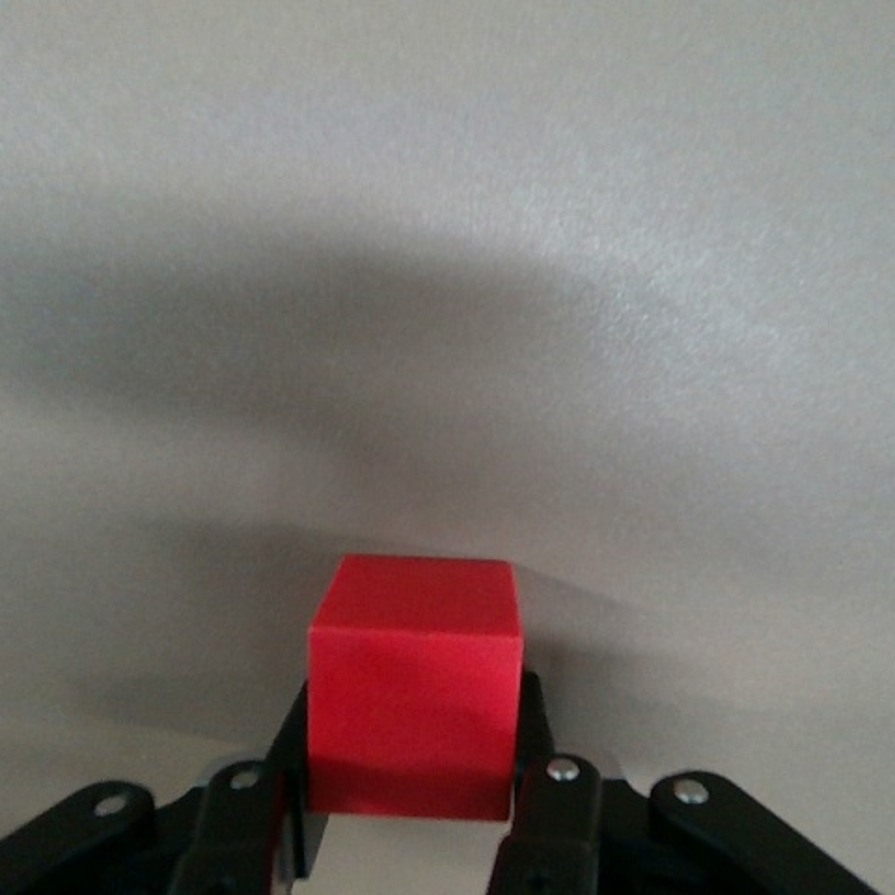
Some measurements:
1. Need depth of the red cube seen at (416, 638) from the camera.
Around 11.7 centimeters.
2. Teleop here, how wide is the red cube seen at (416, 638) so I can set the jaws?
Something like 3.4 centimeters.
